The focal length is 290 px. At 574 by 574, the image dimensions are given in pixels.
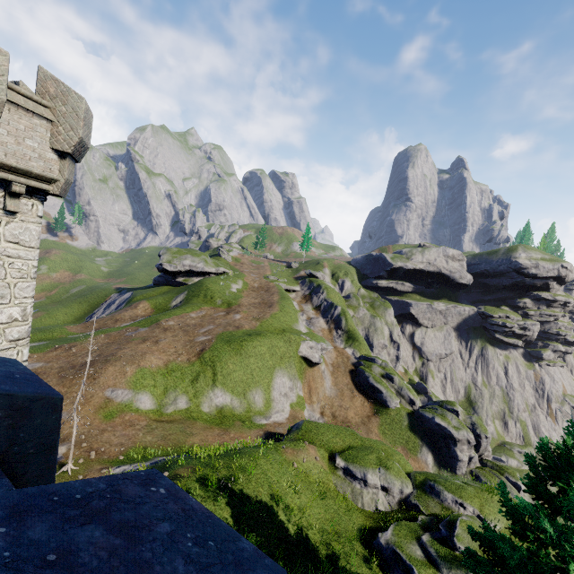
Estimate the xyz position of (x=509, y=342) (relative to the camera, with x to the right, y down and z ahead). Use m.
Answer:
(49.38, 12.22, 63.59)

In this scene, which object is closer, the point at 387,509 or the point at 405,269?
the point at 387,509

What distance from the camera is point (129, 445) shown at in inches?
777

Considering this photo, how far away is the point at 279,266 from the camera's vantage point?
70688 millimetres

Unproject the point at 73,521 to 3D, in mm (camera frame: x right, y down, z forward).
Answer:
(-1139, 1249, 1528)

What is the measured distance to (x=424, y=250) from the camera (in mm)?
68625

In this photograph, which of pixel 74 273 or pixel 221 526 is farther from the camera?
pixel 74 273

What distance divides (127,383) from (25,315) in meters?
17.8

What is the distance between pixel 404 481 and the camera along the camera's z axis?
64.5ft

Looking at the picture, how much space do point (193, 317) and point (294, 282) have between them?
29508 mm

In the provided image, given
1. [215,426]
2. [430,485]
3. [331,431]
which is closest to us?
[430,485]

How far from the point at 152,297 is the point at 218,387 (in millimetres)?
27141

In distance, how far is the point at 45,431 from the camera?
3164 millimetres

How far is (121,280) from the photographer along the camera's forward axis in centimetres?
7412

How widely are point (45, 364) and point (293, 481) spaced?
25.4 metres

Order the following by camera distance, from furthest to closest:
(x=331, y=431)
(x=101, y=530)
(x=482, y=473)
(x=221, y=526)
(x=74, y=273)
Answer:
(x=74, y=273) > (x=482, y=473) > (x=331, y=431) > (x=221, y=526) > (x=101, y=530)

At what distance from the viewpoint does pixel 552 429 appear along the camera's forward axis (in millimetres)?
57688

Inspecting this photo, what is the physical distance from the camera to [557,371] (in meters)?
64.3

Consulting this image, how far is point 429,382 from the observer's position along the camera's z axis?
2356 inches

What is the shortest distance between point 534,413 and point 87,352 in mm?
80051

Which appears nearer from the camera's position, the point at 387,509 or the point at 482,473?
the point at 387,509

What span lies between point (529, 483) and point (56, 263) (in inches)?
3689

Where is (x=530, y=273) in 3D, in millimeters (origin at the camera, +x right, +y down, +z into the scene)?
(52842, -3017, 62281)
